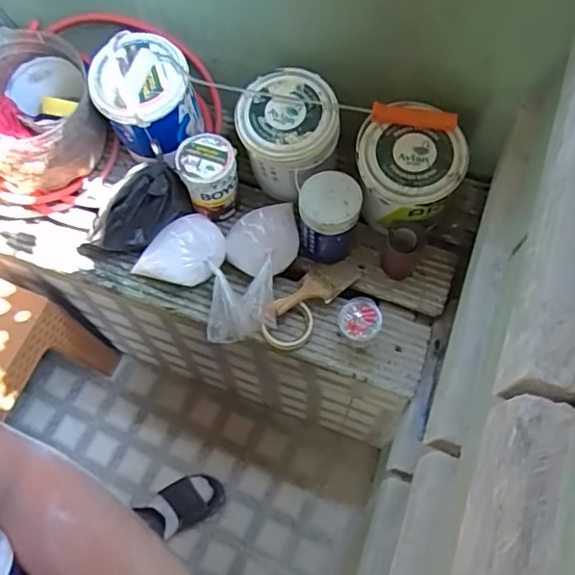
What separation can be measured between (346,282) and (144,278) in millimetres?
387

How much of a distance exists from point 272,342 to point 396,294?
26.2 centimetres

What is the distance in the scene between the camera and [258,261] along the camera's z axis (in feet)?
3.395

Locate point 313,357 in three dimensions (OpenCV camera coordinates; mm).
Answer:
(49, 128, 1033)

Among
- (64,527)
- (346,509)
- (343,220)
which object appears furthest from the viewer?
(346,509)

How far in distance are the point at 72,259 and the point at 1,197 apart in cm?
18.6

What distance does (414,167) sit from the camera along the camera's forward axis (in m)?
0.953

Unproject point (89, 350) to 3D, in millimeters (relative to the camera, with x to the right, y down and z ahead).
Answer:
(-500, 159, 1419)

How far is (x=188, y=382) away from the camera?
1.550 m

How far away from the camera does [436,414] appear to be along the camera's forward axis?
2.440ft

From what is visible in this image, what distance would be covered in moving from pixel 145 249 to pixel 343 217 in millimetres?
386

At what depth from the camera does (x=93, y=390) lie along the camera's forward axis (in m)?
1.536

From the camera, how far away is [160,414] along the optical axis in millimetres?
1522

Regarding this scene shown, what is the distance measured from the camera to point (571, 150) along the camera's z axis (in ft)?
1.773

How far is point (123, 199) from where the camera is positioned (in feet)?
3.386

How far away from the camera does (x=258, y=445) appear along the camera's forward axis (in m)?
1.500

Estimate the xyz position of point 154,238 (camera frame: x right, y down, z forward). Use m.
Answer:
(-0.250, -0.091, 1.055)

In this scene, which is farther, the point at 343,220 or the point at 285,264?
the point at 285,264

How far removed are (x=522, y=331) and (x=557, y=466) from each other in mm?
120

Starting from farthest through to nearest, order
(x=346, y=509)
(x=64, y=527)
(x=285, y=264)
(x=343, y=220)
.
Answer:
(x=346, y=509) → (x=285, y=264) → (x=343, y=220) → (x=64, y=527)

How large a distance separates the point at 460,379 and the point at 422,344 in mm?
312

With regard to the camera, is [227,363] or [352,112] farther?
[227,363]

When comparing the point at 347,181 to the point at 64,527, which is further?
the point at 347,181
